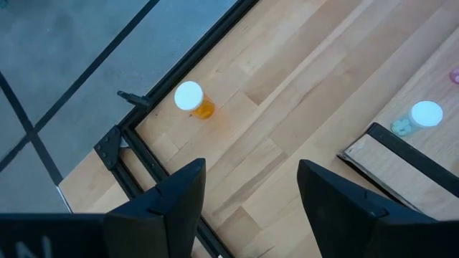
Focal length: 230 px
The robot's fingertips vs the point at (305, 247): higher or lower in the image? The robot's fingertips are higher in the image.
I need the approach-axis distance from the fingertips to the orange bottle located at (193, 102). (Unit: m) Approximately 0.242 metres.
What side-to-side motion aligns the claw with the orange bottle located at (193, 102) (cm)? 6.7 centimetres left, approximately.
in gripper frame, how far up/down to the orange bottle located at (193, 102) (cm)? The gripper should go 2.3 centimetres down.
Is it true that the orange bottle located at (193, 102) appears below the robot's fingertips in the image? No.
